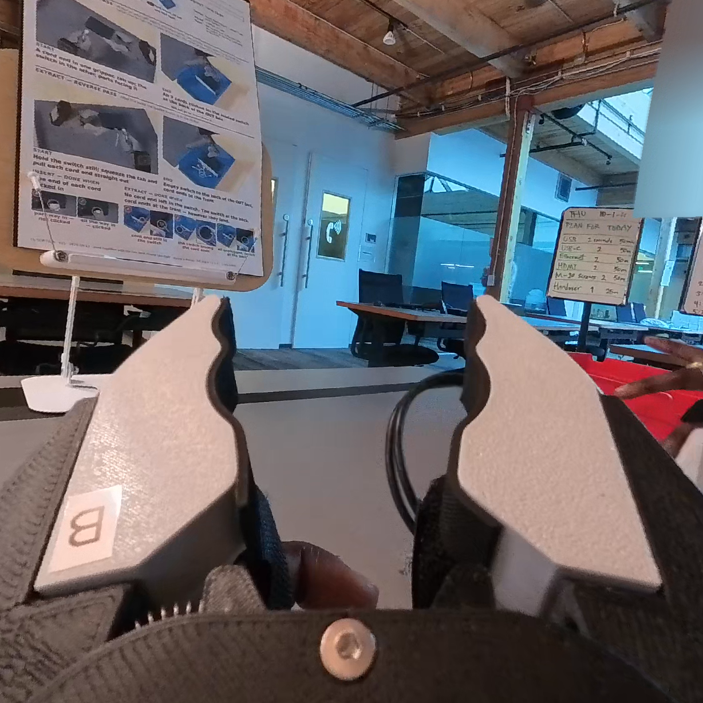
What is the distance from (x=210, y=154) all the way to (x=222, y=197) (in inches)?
2.31

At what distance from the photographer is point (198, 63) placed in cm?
61.0

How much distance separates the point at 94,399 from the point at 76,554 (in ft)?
0.110

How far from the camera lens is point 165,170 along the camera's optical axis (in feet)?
1.856

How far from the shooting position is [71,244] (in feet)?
1.626

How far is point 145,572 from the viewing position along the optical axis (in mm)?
62

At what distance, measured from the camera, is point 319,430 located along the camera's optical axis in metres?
0.525

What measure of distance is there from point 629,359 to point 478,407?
1.975 metres

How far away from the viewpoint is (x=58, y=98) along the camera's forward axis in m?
0.497

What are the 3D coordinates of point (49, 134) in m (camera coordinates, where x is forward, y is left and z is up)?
(0.489, 0.325, 0.235)

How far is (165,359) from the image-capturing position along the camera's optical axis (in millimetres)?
99

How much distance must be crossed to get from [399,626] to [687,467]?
1.023 feet

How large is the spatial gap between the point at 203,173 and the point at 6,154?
0.690 ft

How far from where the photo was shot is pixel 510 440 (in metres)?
0.080

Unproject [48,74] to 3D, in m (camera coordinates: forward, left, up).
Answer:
(0.492, 0.329, 0.303)

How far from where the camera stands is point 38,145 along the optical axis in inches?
19.04

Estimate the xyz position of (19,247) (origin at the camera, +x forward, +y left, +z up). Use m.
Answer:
(0.467, 0.337, 0.107)
